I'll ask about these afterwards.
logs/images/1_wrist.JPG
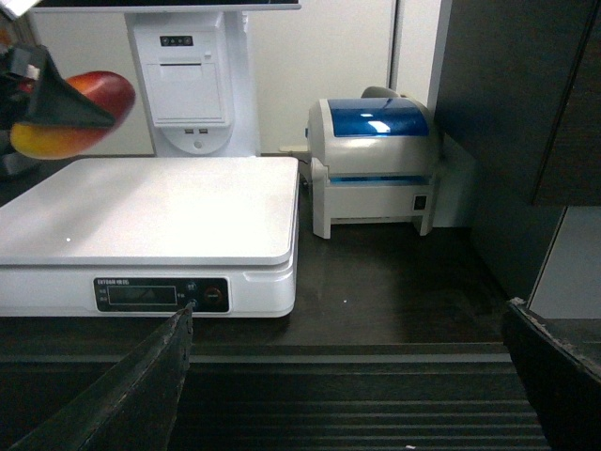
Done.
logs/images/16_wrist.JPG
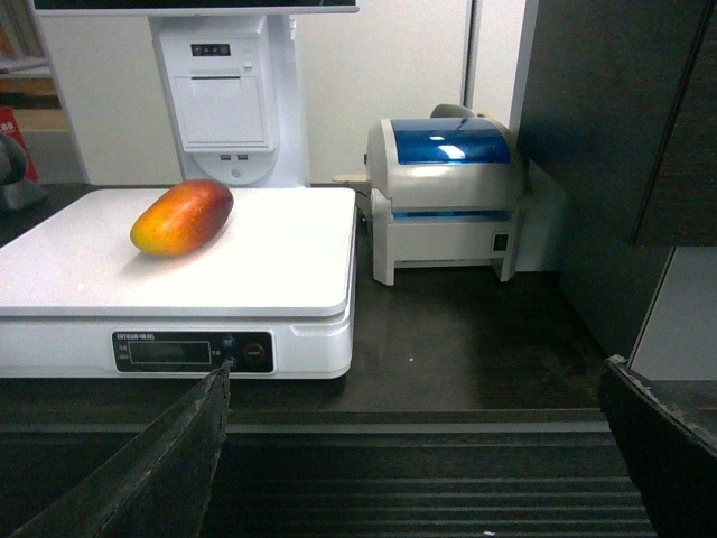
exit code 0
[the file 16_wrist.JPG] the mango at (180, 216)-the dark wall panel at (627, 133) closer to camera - the dark wall panel
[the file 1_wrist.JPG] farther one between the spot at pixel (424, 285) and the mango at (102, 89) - the spot at pixel (424, 285)
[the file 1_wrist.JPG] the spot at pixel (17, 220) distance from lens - 423 mm
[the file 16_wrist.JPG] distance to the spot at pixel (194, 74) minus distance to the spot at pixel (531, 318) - 76 mm
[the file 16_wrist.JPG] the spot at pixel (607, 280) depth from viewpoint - 421 mm
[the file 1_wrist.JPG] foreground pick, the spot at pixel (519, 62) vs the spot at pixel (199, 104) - the spot at pixel (519, 62)
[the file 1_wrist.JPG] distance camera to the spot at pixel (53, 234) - 392 mm
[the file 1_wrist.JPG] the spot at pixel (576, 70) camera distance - 226 mm
